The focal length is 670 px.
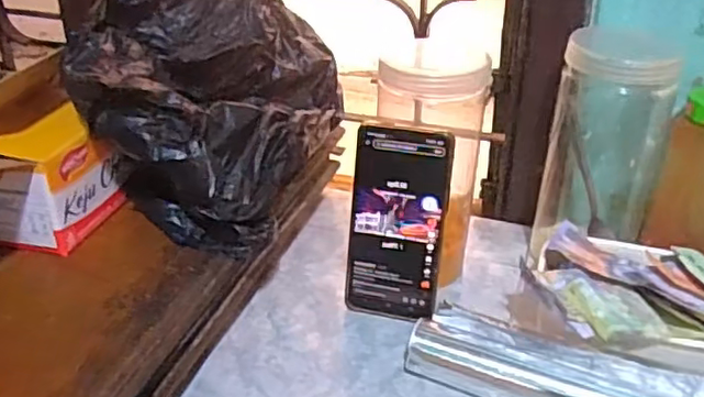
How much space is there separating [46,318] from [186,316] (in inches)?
3.89

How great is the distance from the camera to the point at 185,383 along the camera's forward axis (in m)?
0.51

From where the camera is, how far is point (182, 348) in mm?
485

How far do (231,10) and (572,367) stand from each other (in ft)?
1.32

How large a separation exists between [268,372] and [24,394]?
187 mm

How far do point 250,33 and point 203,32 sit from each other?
44mm

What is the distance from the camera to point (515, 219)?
2.387 ft

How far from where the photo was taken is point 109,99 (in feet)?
1.51

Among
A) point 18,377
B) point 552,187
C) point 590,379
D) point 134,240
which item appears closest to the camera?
point 18,377

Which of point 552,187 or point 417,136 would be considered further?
point 552,187

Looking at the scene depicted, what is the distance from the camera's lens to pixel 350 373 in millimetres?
529

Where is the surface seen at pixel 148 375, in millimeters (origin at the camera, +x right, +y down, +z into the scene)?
(-134, 116, 435)

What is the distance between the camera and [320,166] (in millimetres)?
691

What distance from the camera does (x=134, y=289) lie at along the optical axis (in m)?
0.49

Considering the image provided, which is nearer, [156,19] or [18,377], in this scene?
[18,377]

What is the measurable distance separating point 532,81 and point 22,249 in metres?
0.49

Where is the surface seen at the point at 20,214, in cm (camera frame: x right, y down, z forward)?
(-26.2, 1.3, 51.3)

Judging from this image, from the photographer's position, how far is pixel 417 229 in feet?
1.81

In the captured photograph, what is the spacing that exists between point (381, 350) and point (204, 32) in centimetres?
31.8

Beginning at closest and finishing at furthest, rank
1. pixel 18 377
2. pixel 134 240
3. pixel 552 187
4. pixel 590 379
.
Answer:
pixel 18 377, pixel 590 379, pixel 134 240, pixel 552 187

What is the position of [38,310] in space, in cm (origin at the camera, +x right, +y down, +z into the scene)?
(-22.6, 8.1, 47.0)

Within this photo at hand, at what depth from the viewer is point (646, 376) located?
49.7 centimetres

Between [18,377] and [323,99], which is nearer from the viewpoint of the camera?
[18,377]
